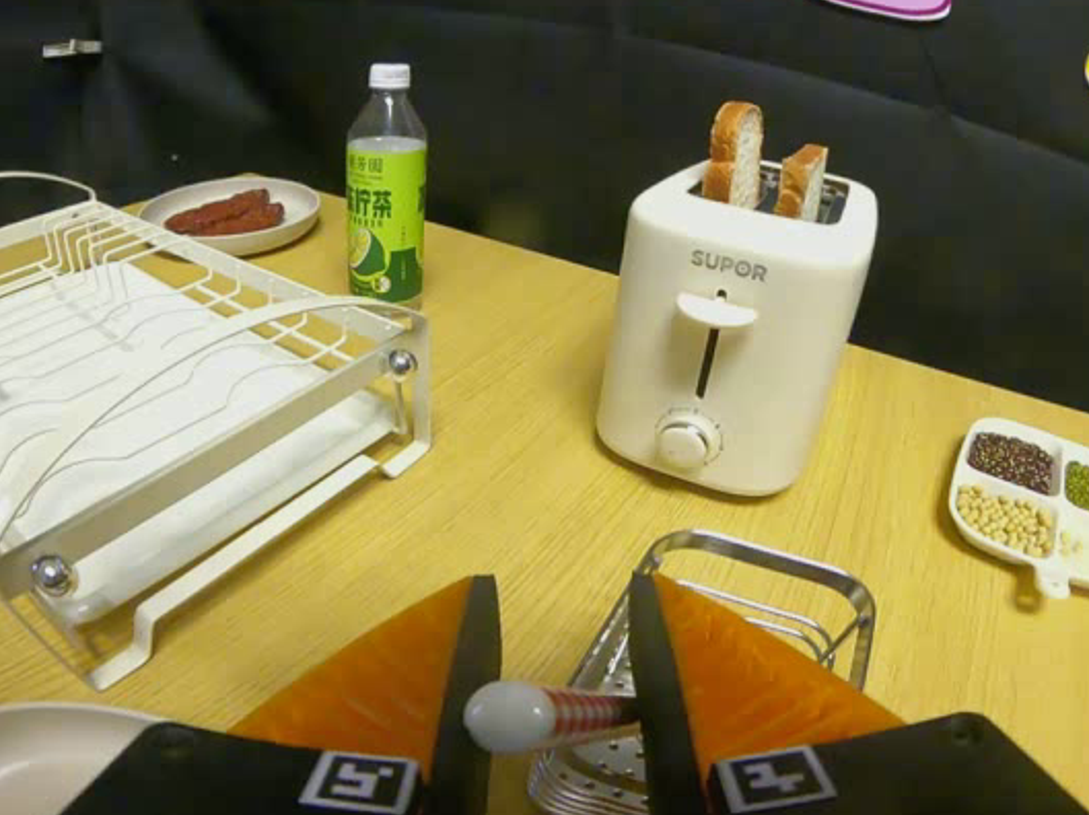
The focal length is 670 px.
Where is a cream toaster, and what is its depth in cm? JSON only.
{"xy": [744, 278], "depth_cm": 28.9}
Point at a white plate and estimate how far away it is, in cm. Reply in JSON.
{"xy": [295, 196], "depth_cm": 67.6}
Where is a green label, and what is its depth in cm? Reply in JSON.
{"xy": [385, 175], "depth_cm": 44.1}
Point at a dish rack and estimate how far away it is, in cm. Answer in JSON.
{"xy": [149, 396], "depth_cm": 35.5}
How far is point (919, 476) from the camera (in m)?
0.366
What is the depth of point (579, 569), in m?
0.285
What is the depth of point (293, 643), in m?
0.223
